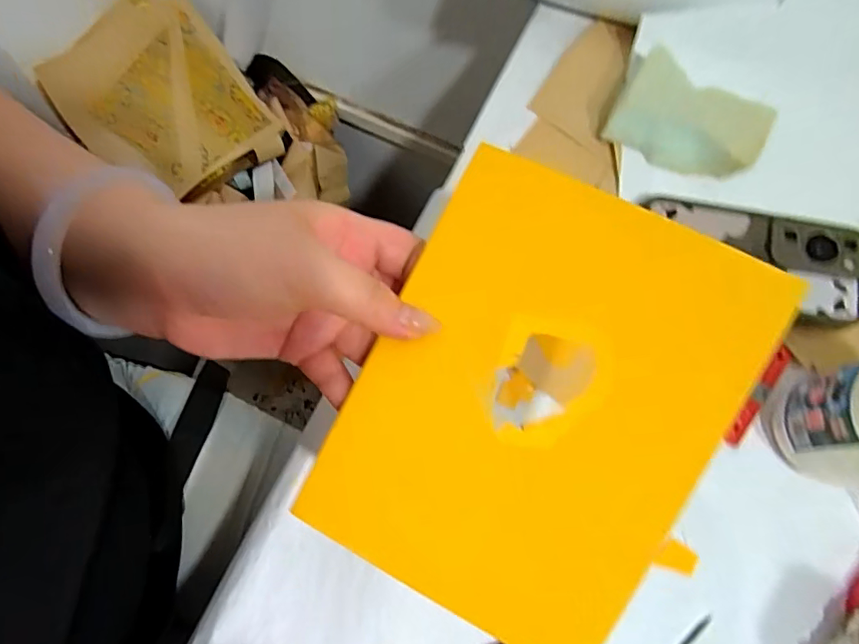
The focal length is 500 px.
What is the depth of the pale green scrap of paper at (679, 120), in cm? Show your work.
Endpoints: (623, 84), (758, 159)
Actual span: about 11.5 cm
Span in pixels = sqrt((758 - 623)^2 + (159 - 84)^2) = 154 px
Depth = focal length * actual span / span in pixels = 500 * 11.5 / 154 = 37.3 cm
